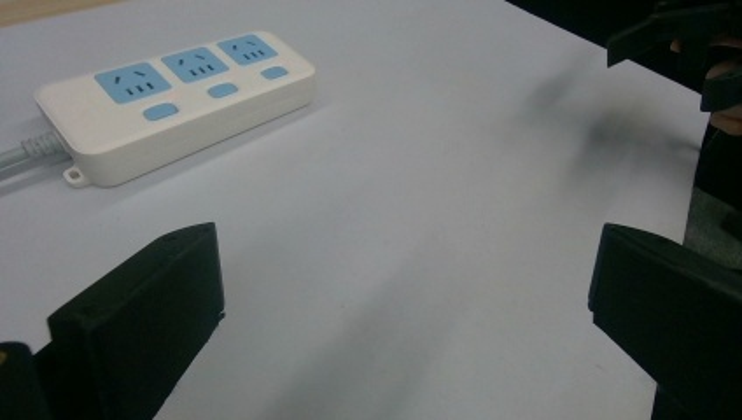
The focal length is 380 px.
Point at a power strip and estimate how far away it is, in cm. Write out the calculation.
Position in the image: (175, 95)
Endpoints: (60, 141), (314, 69)
Size in the image = sqrt((314 - 60)^2 + (141 - 69)^2) = 264 px
Actual size ≈ 16.7 cm
Distance = focal length * actual size / size in the image = 380 * 16.7 / 264 = 24.0 cm
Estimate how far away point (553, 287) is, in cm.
24.6
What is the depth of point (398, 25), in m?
0.422
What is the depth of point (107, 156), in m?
0.210
